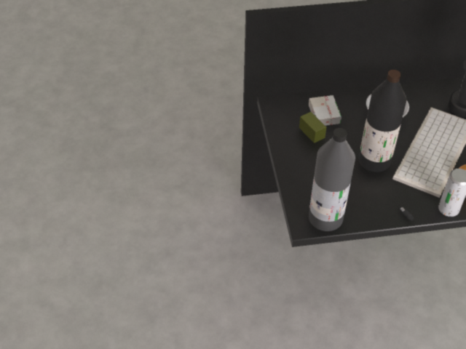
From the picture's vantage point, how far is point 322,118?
210.3 centimetres

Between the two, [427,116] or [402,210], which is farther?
[427,116]

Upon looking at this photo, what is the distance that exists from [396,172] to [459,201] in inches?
7.66

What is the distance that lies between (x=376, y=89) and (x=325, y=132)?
25.9 centimetres

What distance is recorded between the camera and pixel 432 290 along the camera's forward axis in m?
2.549

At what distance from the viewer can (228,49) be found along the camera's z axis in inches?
132.36

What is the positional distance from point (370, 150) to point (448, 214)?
0.258 meters

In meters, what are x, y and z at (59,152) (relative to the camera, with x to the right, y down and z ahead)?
(-0.681, -0.087, 2.946)

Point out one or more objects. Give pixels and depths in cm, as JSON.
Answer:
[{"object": "bottle", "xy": [382, 123], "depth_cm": 187.7}, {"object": "box", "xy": [312, 127], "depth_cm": 205.7}]

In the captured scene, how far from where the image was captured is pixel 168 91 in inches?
125.05

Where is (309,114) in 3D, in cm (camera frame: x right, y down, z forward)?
(21.4, -16.7, 209.0)

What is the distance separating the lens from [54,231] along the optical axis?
2.696 metres

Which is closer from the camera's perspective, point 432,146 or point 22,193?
point 432,146

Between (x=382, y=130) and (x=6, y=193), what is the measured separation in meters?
1.541

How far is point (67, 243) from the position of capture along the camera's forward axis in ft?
8.736

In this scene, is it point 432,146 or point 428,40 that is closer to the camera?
point 432,146

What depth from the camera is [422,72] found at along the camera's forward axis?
245.7cm

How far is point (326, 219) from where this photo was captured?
1.847 metres
